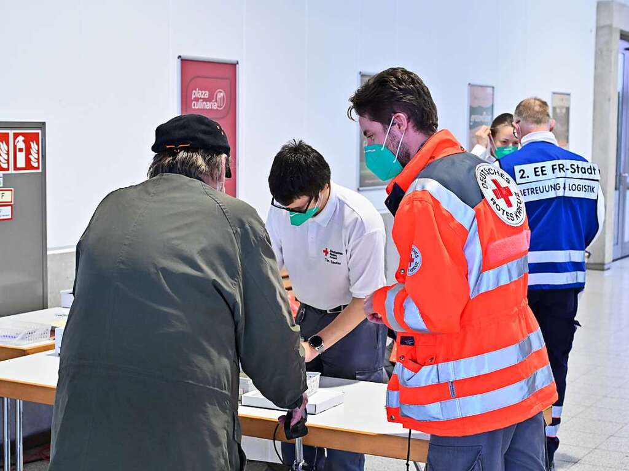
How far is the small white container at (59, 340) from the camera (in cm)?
346.3
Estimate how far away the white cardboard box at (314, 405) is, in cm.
280.7
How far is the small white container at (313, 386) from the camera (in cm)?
285.9
